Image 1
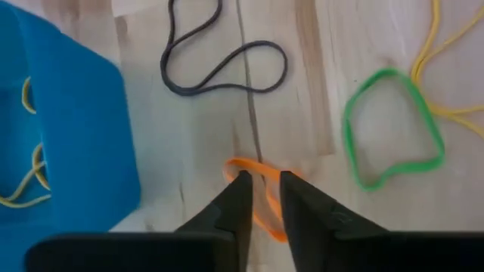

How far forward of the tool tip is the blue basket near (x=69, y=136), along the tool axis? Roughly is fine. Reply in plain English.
I'd say 12 millimetres.

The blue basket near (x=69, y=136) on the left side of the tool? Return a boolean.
true

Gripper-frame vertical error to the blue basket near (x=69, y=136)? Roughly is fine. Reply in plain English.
Nudge it 17 millimetres up.

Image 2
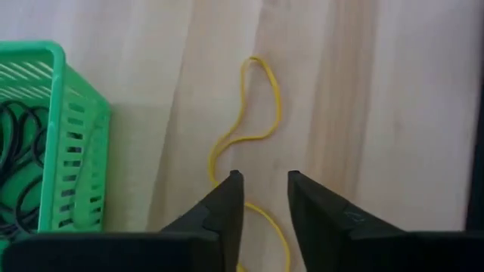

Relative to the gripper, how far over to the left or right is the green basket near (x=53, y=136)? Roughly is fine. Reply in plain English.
Roughly 94 millimetres left for the green basket near (x=53, y=136).

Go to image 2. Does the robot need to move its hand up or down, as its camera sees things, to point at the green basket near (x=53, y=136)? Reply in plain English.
Head up to aim at the green basket near (x=53, y=136).

